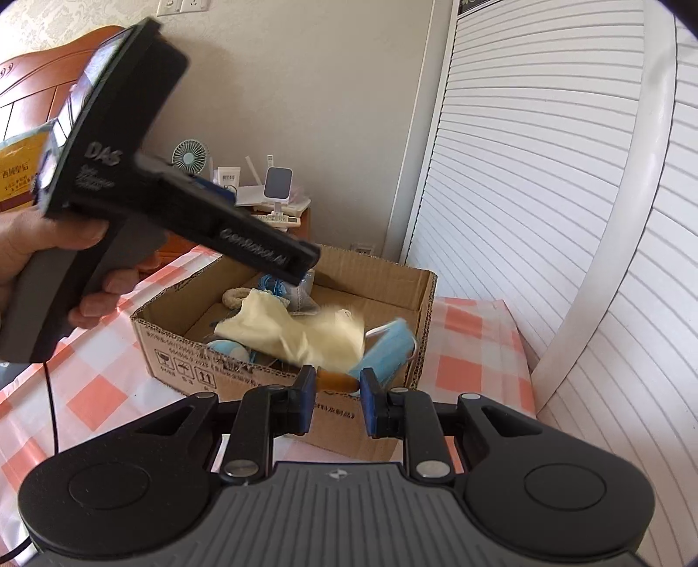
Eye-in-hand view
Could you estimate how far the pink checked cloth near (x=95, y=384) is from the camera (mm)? 265
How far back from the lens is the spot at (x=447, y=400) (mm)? 324
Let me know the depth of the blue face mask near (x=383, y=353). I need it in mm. 249
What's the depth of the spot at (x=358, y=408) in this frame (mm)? 213
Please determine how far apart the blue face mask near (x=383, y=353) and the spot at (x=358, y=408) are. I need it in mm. 53
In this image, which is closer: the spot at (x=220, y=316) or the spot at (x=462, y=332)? spot at (x=220, y=316)
